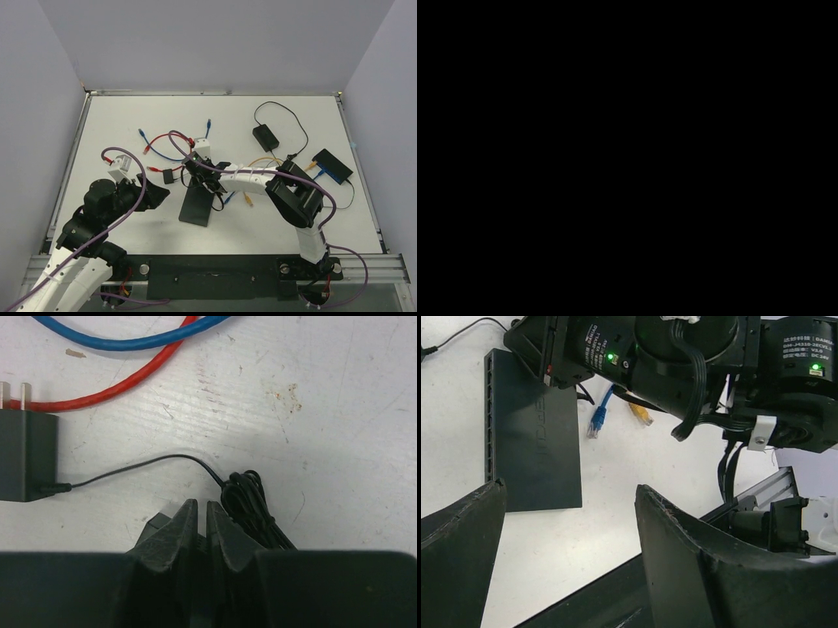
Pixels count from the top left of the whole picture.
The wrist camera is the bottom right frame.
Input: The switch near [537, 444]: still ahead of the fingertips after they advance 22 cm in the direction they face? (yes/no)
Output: no
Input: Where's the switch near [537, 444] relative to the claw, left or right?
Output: left
